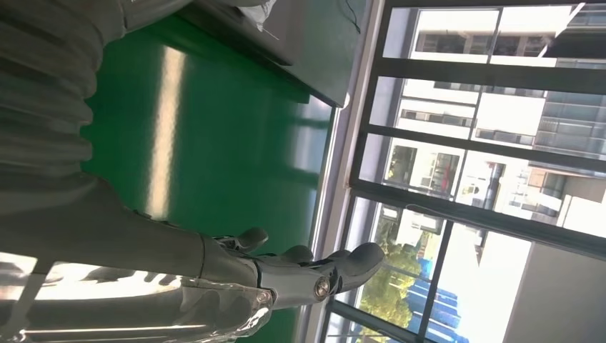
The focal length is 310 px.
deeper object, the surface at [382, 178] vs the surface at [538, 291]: the surface at [382, 178]
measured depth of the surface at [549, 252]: 2.41 metres
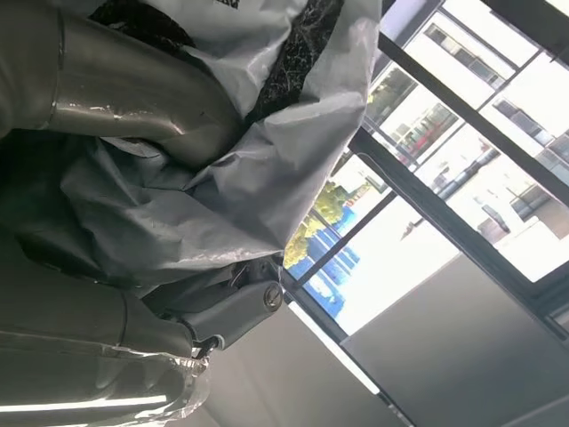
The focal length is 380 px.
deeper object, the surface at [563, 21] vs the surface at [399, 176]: the surface at [399, 176]
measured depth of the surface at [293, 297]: 3.54 metres
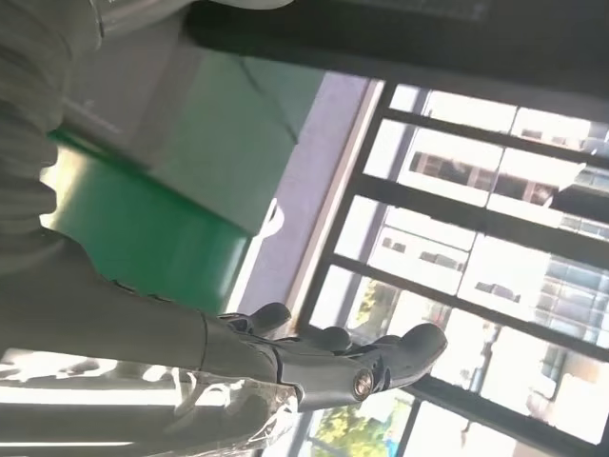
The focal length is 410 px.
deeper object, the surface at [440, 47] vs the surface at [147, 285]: the surface at [147, 285]
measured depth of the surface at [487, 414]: 2.49 metres
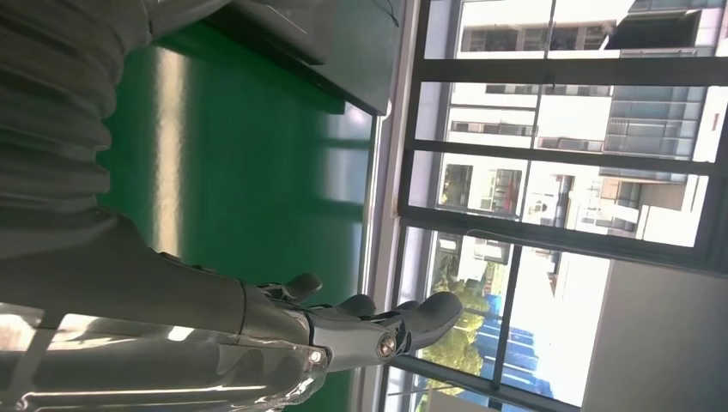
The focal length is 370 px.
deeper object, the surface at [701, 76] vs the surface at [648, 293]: the surface at [648, 293]
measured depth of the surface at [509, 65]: 2.64 metres
